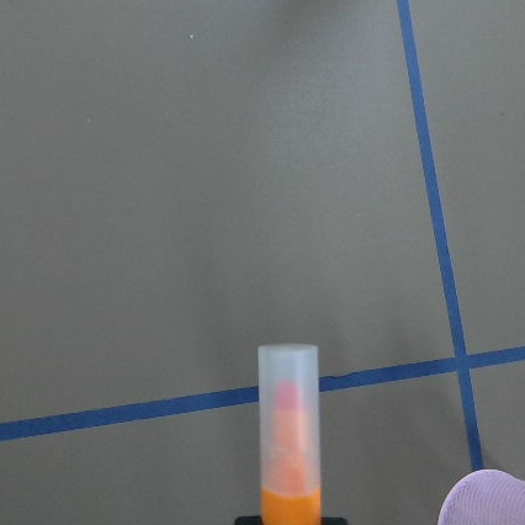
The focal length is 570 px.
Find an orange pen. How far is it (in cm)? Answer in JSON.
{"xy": [290, 449], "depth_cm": 15.8}
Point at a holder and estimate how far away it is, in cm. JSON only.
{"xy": [523, 516], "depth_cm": 33.6}
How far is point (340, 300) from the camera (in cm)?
39.9
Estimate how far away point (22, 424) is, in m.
0.337
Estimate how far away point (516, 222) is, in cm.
44.5
